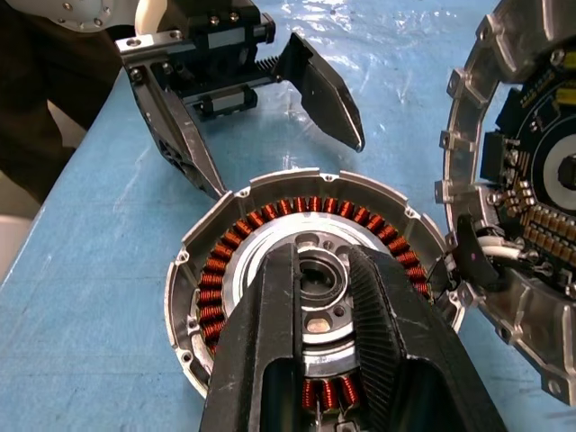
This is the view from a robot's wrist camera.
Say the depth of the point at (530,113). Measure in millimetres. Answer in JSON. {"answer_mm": 90}
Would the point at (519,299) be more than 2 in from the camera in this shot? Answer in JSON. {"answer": true}
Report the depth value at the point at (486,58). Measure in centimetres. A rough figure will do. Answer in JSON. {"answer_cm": 10}
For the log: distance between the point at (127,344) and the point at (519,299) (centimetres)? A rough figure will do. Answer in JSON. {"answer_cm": 13}
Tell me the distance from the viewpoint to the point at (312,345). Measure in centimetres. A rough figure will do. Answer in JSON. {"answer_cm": 10}
